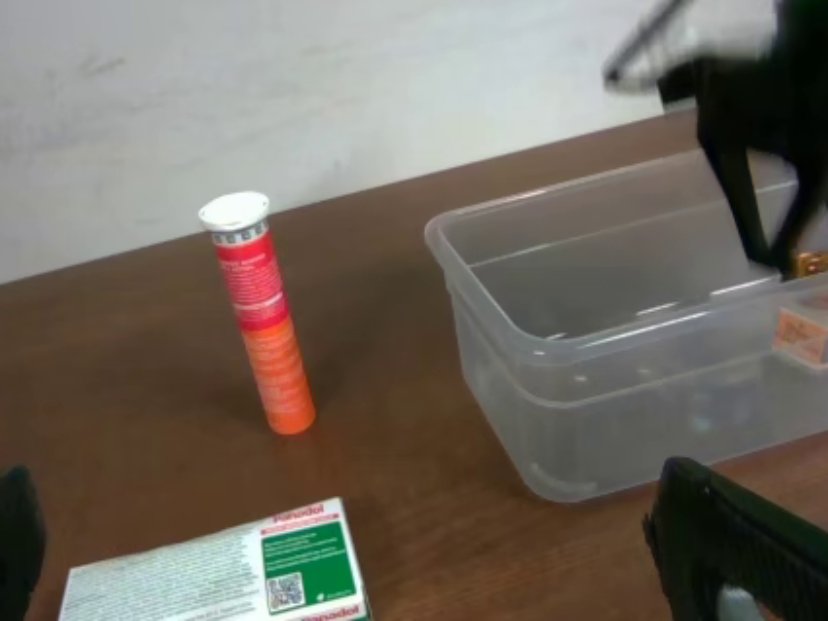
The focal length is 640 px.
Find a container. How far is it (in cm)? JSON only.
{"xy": [616, 306], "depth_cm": 39.1}
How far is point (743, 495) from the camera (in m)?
0.079
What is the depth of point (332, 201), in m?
0.643
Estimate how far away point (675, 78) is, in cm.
34.8
